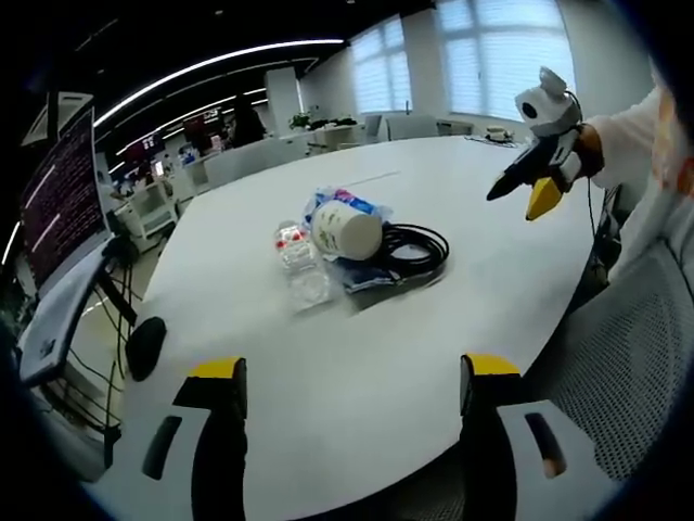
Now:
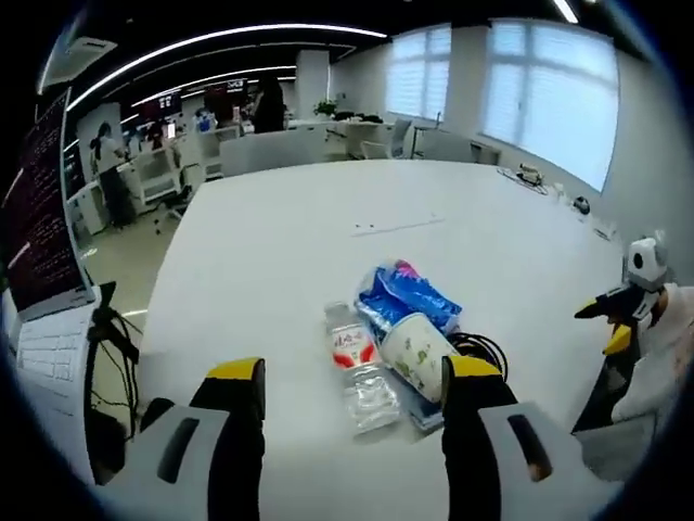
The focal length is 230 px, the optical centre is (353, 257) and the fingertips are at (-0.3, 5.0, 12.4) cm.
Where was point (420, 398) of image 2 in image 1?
[352, 271]
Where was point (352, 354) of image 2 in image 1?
[287, 238]
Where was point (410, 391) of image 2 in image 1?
[342, 268]
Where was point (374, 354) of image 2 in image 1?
[305, 236]
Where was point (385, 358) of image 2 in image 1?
[314, 239]
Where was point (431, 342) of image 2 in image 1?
[338, 208]
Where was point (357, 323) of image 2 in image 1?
[295, 225]
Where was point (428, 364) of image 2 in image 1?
[336, 220]
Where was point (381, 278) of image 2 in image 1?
[320, 200]
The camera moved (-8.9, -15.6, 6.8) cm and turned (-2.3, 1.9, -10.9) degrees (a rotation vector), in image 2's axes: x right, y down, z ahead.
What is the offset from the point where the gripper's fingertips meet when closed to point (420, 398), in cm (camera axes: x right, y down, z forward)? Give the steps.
In image 1: (352, 271)
Lens distortion: too large to triangulate
Depth by eye: about 21.6 cm
Right of the camera: about 7.5 cm
Down from the camera: about 15.9 cm
Offset = (right, down, depth) - fingertips = (7.5, 15.9, 21.6) - (-0.3, 5.0, 12.4) = (7.8, 10.9, 9.2) cm
Would closing now pinch that exact spot? no
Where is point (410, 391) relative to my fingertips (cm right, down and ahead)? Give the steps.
In image 1: (342, 268)
Lens distortion: too large to triangulate
Depth by eye: about 22.8 cm
Right of the camera: about 6.6 cm
Down from the camera: about 15.5 cm
Offset = (right, down, depth) - fingertips = (6.6, 15.5, 22.8) - (-0.3, 5.0, 12.4) = (6.9, 10.5, 10.4) cm
Would closing now pinch that exact spot? no
